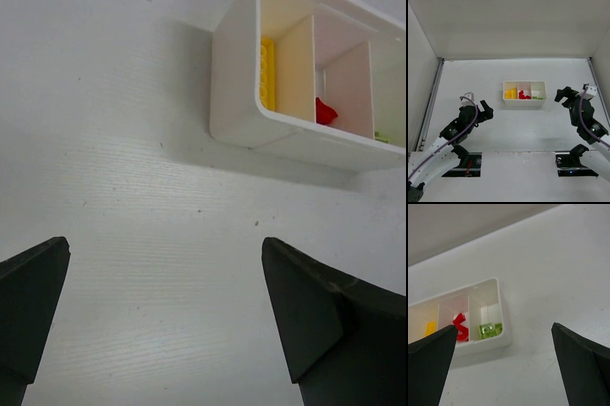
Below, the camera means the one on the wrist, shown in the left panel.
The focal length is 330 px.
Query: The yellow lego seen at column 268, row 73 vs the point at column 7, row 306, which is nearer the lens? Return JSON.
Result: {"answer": "point at column 7, row 306"}
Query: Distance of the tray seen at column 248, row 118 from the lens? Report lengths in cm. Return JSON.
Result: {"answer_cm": 27.1}
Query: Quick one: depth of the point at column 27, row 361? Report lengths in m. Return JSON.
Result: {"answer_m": 0.104}
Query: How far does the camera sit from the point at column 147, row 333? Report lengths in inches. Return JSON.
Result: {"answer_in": 11.3}
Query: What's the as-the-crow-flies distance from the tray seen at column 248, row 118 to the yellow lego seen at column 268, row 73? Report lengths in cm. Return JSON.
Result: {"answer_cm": 12.9}
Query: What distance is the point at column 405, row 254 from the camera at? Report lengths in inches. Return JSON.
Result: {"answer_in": 18.8}
